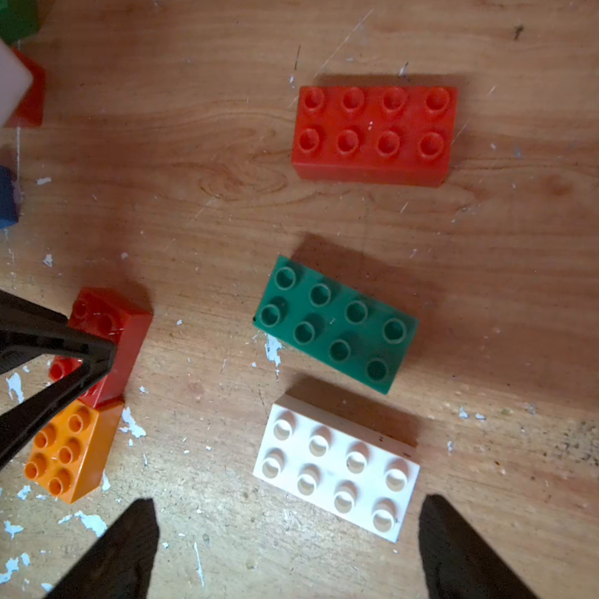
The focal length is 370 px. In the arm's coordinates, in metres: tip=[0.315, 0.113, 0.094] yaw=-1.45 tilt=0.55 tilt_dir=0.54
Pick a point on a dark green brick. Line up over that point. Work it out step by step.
Dark green brick: at (339, 325)
Spot straight below the gripper: (328, 446)
Offset right in the image ≈ 0.005 m
Offset up in the image ≈ 0.046 m
Image right, in the arm's axes = (cos(yaw), sin(yaw)) = (cos(-1.45), sin(-1.45)) = (0.121, -0.993)
Image up, in the arm's axes = (-sin(yaw), cos(yaw)) = (0.993, 0.121)
Move = offset right * image right + offset up * image up = 0.005 * (0.121, -0.993) + 0.046 * (0.993, 0.121) = (0.046, 0.001) m
New position = tip + move = (0.315, 0.113) + (0.046, 0.001) = (0.361, 0.114) m
Distance to move = sqrt(0.046^2 + 0.001^2) = 0.046 m
Lined up before the move (within 0.02 m)? 0.046 >= 0.02, so no
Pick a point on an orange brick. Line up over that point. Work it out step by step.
Orange brick: at (71, 444)
Spot straight below the gripper: (328, 446)
Offset right in the image ≈ -0.132 m
Offset up in the image ≈ -0.012 m
Image right, in the arm's axes = (cos(yaw), sin(yaw)) = (cos(-1.45), sin(-1.45)) = (0.121, -0.993)
Image up, in the arm's axes = (-sin(yaw), cos(yaw)) = (0.993, 0.121)
Move = offset right * image right + offset up * image up = -0.132 * (0.121, -0.993) + (-0.012) * (0.993, 0.121) = (-0.028, 0.130) m
New position = tip + move = (0.315, 0.113) + (-0.028, 0.130) = (0.287, 0.243) m
Distance to move = sqrt((-0.028)^2 + 0.130^2) = 0.133 m
Lined up before the move (within 0.02 m)? 0.133 >= 0.02, so no
